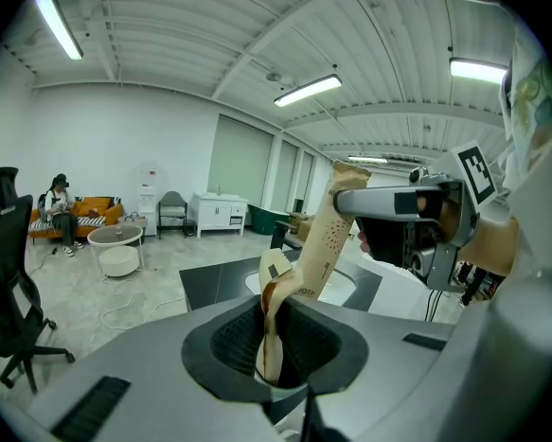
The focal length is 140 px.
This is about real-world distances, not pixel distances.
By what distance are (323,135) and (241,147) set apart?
2.50 m

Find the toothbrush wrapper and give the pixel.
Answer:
(325, 235)

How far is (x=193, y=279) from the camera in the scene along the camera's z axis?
0.41m

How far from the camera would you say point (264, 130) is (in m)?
3.52

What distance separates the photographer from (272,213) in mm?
3610

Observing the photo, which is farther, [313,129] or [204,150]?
[313,129]

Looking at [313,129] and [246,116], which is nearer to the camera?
[246,116]

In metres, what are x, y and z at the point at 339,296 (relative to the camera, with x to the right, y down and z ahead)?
(0.252, 0.296, 0.498)

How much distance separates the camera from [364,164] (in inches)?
192.90

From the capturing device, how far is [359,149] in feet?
12.41

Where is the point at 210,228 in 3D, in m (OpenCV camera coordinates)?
(-1.340, 0.149, 2.776)

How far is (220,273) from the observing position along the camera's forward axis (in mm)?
478

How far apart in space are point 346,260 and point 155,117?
3.71 m

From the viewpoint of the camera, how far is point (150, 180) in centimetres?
200.1

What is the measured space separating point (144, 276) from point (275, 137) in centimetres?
425.9

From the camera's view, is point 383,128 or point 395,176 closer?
point 383,128

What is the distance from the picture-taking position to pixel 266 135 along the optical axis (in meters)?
3.69

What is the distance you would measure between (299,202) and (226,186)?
9.030 ft
